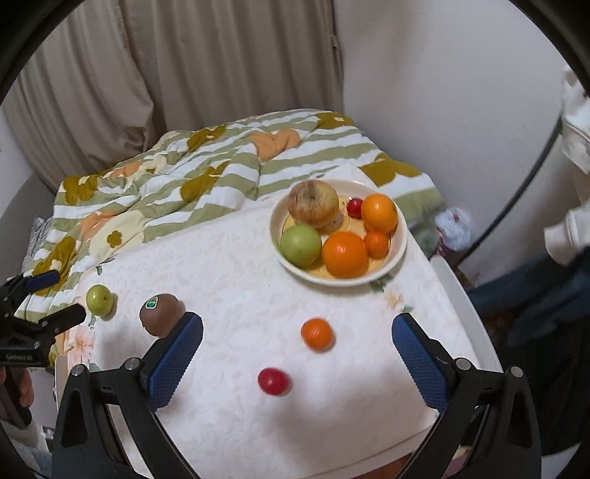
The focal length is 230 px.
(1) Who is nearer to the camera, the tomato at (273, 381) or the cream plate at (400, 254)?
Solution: The tomato
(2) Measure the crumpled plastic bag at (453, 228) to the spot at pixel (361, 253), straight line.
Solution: 616 mm
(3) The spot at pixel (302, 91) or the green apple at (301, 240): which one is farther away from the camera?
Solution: The spot at pixel (302, 91)
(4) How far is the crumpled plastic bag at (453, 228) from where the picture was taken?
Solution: 652 mm
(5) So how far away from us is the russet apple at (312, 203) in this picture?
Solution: 297 mm
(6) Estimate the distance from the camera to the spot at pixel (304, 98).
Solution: 1236 mm
